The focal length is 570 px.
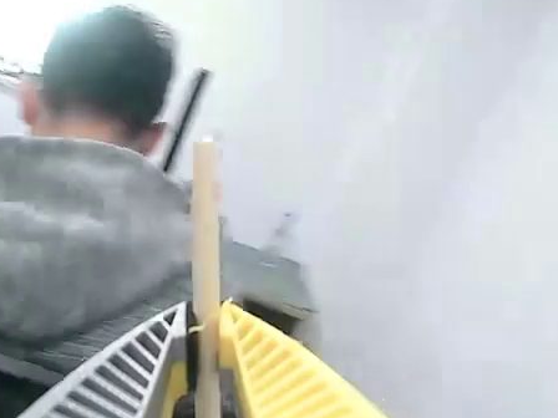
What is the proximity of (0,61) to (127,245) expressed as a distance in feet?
5.402

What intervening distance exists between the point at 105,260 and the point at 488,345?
0.937 meters

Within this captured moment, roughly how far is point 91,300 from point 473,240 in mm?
1056

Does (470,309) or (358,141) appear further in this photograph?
(358,141)

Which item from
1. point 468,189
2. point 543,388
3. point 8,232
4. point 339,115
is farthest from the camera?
point 339,115

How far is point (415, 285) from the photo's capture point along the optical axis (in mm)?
1451

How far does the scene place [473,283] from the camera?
4.132 ft

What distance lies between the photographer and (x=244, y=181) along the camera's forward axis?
1.827m

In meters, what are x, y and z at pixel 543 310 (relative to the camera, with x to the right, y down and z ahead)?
(0.468, 0.181, 1.054)

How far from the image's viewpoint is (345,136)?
181.7 centimetres

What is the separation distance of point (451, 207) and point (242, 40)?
807 mm

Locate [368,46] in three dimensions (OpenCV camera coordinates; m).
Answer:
(0.269, -0.496, 1.766)

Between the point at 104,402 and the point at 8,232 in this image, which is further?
the point at 8,232

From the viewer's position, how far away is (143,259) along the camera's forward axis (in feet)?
1.443

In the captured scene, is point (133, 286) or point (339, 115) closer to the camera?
point (133, 286)

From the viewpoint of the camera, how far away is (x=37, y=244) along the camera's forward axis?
410 mm

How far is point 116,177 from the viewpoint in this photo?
0.437 metres

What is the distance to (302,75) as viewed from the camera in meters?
1.772

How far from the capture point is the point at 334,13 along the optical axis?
1742 millimetres

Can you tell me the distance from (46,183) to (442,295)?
1094 millimetres

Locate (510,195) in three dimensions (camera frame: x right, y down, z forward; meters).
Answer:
(0.488, -0.027, 1.254)

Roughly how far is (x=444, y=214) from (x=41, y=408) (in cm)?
143.0

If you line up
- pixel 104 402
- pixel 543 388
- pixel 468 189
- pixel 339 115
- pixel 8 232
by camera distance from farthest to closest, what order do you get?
pixel 339 115, pixel 468 189, pixel 543 388, pixel 8 232, pixel 104 402
